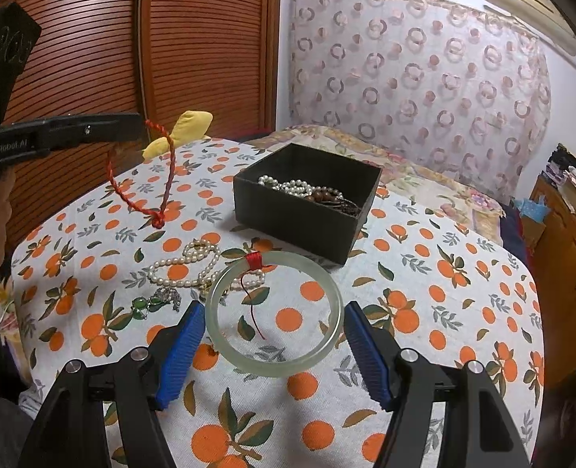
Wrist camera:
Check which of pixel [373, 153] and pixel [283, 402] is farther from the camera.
Pixel [373, 153].
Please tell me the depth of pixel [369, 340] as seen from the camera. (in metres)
0.08 m.
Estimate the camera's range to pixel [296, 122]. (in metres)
2.23 m.
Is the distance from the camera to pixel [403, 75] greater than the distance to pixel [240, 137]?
Yes.
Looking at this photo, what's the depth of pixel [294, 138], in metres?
1.22 m.
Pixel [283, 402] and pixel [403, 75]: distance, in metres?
2.13 m.
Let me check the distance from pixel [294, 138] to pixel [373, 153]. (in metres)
0.45 m.
